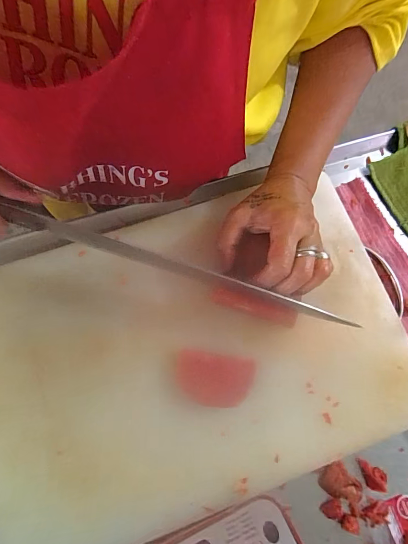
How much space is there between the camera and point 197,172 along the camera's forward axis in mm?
297

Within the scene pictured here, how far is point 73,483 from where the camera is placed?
274mm

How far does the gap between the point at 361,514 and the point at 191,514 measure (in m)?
0.172

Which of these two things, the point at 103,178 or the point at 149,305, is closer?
the point at 103,178

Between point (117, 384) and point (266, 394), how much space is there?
0.149 meters

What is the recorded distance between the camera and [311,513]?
0.309 m

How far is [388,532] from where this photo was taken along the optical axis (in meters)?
0.310

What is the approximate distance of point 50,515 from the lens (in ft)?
0.865

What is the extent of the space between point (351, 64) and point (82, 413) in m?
0.409

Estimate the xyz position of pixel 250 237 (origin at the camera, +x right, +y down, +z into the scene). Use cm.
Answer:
(4.4, -3.1, 31.3)

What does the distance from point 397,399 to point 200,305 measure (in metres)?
0.222

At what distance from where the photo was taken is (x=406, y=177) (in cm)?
41.9

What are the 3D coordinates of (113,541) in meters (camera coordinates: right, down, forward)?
(-0.080, 0.237, 0.260)

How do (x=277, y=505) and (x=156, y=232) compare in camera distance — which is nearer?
(x=277, y=505)

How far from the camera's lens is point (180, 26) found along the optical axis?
0.566 feet

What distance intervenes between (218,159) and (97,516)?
33.0 centimetres

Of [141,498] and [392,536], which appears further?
[392,536]

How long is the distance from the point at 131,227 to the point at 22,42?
19.8 cm

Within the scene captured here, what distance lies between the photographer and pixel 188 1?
0.164 m

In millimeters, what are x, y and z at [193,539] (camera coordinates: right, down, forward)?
(-10, 229, 256)

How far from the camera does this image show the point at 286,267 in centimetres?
26.8
